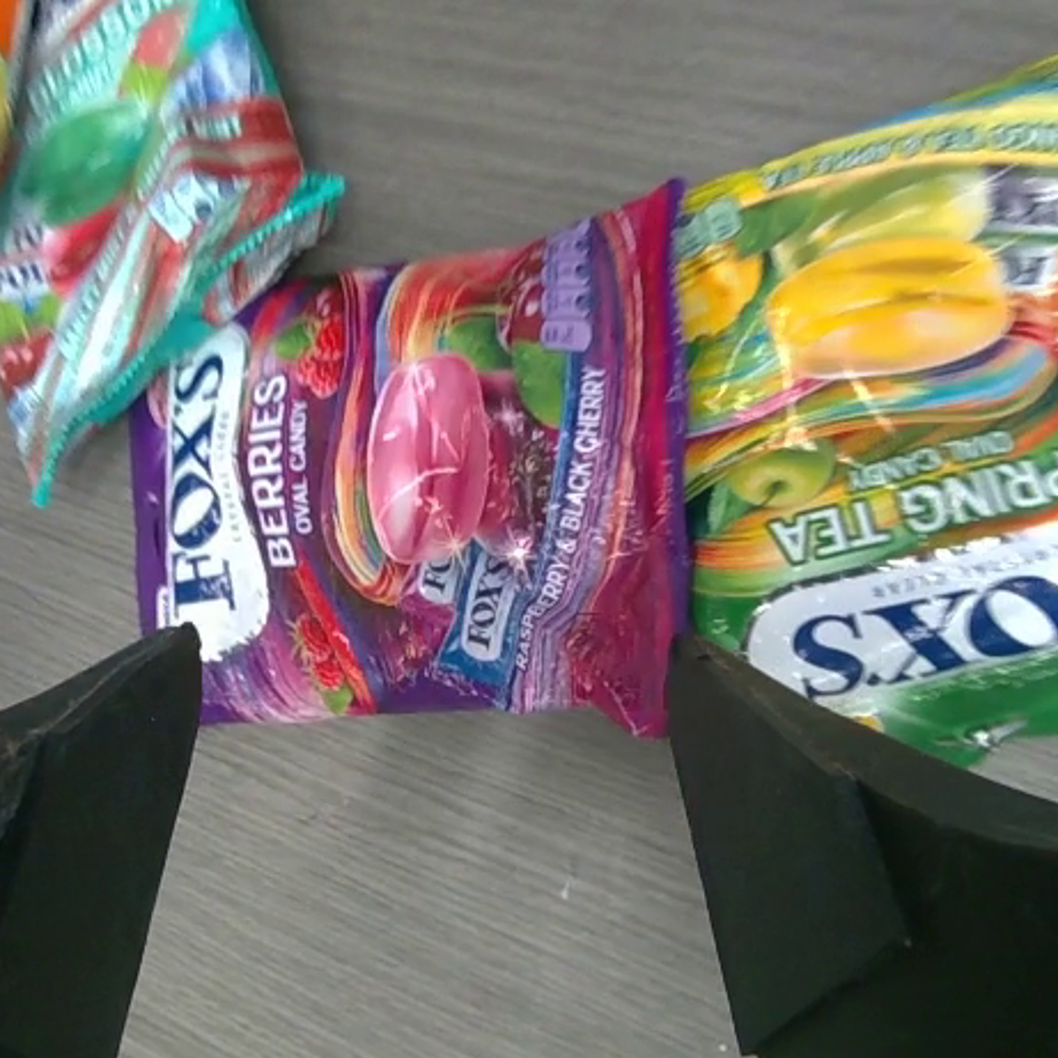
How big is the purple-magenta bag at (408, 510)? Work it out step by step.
True size ≈ 11.9 cm
Endpoints: (406, 265), (411, 711)
Size in the image = sqrt((411 - 406)^2 + (711 - 265)^2) = 446 px
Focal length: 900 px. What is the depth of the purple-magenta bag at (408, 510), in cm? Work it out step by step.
Distance from the camera = focal length * true size / size in the image = 900 * 11.9 / 446 = 24.0 cm
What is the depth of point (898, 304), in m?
0.201
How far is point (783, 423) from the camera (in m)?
0.210
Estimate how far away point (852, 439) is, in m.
0.203
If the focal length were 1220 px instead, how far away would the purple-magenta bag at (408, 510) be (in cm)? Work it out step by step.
Distance from the camera = focal length * true size / size in the image = 1220 * 11.9 / 446 = 32.6 cm
